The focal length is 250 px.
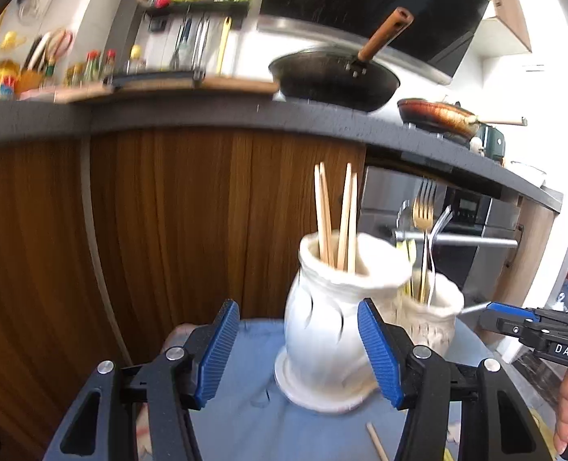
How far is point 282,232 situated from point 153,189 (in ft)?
0.729

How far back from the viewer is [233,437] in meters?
0.153

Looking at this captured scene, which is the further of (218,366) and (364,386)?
(364,386)

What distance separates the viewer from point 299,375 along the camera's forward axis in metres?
0.192

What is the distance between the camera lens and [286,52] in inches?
30.78

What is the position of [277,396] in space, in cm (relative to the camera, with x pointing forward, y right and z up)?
(20.2, -0.8, -15.9)

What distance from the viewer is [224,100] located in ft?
0.997

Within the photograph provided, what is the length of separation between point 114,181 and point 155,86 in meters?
0.180

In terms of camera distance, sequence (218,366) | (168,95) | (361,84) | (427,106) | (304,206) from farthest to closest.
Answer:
(427,106) → (361,84) → (304,206) → (168,95) → (218,366)

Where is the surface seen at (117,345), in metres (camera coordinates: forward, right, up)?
(0.419, -0.371, -0.245)

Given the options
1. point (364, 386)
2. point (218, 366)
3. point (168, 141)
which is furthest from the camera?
point (168, 141)

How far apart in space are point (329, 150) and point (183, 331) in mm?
337

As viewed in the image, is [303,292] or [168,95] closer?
[303,292]

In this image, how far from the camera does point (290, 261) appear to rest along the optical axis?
43.5 cm

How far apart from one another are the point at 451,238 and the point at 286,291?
355mm

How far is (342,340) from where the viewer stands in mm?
152

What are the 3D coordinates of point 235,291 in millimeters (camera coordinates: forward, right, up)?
(437, -88, -110)

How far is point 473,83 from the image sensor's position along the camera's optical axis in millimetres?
901

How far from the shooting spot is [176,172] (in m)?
0.351

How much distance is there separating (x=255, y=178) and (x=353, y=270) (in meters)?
0.230

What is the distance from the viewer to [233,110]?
0.311 meters

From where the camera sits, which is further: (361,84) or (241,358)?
(361,84)

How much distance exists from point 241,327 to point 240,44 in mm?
953
